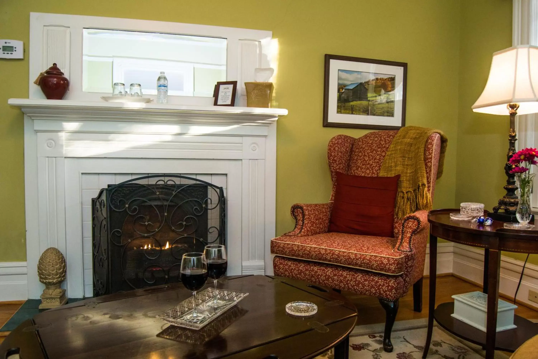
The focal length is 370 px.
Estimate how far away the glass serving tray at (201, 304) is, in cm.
112.3
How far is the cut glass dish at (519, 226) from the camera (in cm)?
157.0
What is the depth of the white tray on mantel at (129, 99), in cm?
236.1
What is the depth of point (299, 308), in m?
1.15
